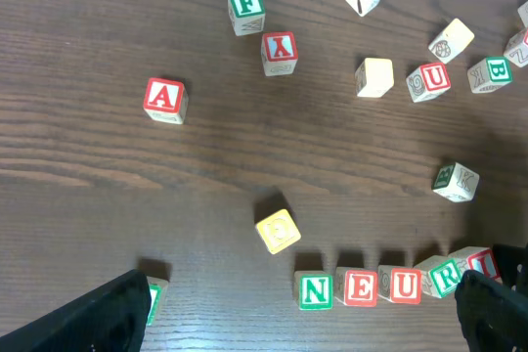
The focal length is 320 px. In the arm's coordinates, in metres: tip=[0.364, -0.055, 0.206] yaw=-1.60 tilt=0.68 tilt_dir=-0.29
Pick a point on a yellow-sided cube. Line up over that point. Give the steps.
Yellow-sided cube: at (277, 229)
Where the gripper would land: (251, 254)
Gap right in the image ≈ 0.019 m
Gap up in the image ≈ 0.024 m
Image right, in the arm's axes = (cos(yaw), sin(yaw)) = (cos(-1.60), sin(-1.60)) = (-0.029, -1.000)
Image up, in the arm's axes = (-sin(yaw), cos(yaw)) = (1.000, -0.029)
Move = gap right * image right + gap up * image up = 0.019 * (-0.029, -1.000) + 0.024 * (1.000, -0.029) = (0.023, -0.020) m
Target = tip + move = (0.364, -0.055) + (0.023, -0.020) = (0.387, -0.075) m
Length of the move = sqrt(0.023^2 + (-0.020)^2) = 0.030 m
Lined up already (within 0.02 m)? 0.030 >= 0.02, so no
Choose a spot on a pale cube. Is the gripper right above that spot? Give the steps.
Pale cube: at (456, 37)
Where the gripper would land: (251, 254)
Gap right in the image ≈ 0.210 m
Gap up in the image ≈ 0.236 m
Image right, in the arm's axes = (cos(yaw), sin(yaw)) = (cos(-1.60), sin(-1.60)) = (-0.029, -1.000)
Image up, in the arm's axes = (-sin(yaw), cos(yaw)) = (1.000, -0.029)
Move = gap right * image right + gap up * image up = 0.210 * (-0.029, -1.000) + 0.236 * (1.000, -0.029) = (0.230, -0.217) m
Target = tip + move = (0.364, -0.055) + (0.230, -0.217) = (0.594, -0.272) m
Length of the move = sqrt(0.230^2 + (-0.217)^2) = 0.316 m
Lined up (within 0.02 m)? 0.316 >= 0.02, so no
